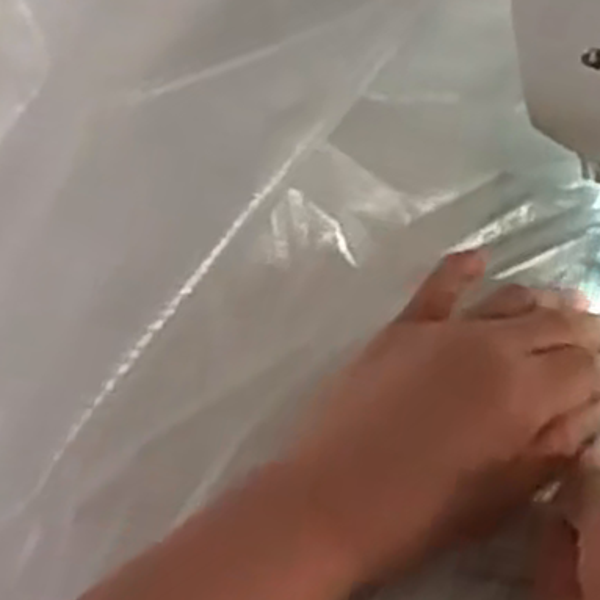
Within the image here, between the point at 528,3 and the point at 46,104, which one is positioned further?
the point at 46,104

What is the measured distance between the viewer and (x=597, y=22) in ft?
1.166

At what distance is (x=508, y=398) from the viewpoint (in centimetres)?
40.8

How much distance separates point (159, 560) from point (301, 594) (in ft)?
0.156

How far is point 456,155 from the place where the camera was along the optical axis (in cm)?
52.7

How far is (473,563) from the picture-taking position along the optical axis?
42.9 cm

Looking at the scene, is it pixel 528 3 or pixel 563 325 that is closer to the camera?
pixel 528 3

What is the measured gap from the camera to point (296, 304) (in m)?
0.479

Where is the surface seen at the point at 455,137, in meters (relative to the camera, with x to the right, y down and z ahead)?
(0.070, -0.073, 0.524)

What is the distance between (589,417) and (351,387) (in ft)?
0.300

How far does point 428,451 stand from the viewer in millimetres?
406

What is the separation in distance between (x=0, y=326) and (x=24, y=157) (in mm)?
66

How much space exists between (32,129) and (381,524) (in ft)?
0.638

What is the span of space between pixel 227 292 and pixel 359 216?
2.65 inches

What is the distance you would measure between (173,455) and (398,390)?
0.326 ft

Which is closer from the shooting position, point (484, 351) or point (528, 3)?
point (528, 3)

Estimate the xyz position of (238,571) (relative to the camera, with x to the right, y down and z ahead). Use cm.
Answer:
(-1.9, 8.7, 39.9)

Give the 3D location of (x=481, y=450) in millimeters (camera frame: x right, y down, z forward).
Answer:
(63, 52, 412)

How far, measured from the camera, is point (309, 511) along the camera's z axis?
0.404m

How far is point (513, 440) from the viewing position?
41.6 centimetres

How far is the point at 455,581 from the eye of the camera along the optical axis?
1.399ft
